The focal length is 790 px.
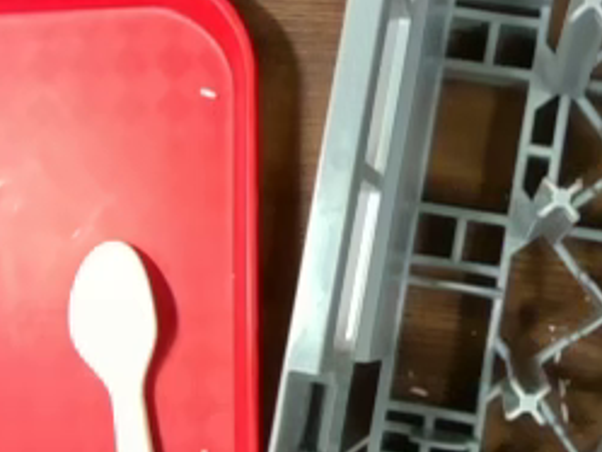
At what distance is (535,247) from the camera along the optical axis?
279mm

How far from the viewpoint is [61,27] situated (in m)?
0.34

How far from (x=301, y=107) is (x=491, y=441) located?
14.6 cm

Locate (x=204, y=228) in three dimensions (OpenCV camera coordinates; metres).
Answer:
(-0.035, 0.001, 0.314)

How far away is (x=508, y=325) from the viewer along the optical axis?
28.0 cm

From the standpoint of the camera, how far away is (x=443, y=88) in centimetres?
29.5

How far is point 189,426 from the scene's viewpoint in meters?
0.31

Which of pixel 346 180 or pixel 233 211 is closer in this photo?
pixel 346 180

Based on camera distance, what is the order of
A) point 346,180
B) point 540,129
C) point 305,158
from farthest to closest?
point 305,158 > point 540,129 > point 346,180

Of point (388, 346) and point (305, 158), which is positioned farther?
point (305, 158)

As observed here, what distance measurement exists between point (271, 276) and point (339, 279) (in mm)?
105

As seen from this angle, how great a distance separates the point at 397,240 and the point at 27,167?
0.520 feet

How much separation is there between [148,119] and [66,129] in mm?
33

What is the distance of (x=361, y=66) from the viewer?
0.20m

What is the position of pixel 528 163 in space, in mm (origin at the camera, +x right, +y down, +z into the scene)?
(82, -23, 274)

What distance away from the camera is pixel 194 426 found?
1.011 feet

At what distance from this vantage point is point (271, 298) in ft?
1.00

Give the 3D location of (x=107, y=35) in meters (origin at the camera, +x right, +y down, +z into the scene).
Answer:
(-0.073, -0.074, 0.330)

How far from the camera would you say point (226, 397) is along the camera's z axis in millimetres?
306

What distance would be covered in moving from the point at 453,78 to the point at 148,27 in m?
0.12

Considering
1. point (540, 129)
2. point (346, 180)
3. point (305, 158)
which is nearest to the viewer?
point (346, 180)

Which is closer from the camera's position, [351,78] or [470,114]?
[351,78]

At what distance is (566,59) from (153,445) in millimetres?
207
